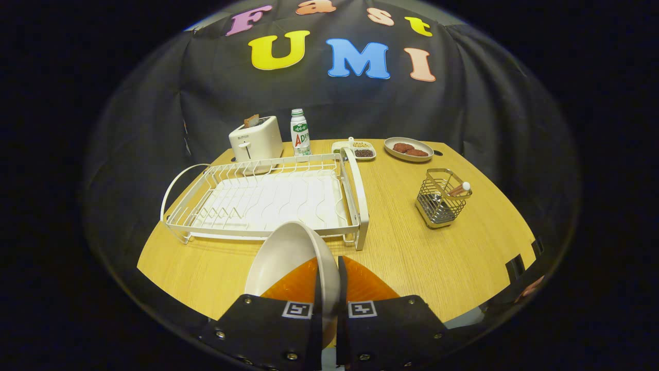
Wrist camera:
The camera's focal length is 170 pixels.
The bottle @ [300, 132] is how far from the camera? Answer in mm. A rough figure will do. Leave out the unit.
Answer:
463
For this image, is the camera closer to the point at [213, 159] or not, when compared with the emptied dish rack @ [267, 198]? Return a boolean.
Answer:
false
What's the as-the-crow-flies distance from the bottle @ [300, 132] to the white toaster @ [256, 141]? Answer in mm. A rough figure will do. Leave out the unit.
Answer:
133
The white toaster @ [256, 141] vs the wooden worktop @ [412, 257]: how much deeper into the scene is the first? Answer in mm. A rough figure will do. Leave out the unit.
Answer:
177
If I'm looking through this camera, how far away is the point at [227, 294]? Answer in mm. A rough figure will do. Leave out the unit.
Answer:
175
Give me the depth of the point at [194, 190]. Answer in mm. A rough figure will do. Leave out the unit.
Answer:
315
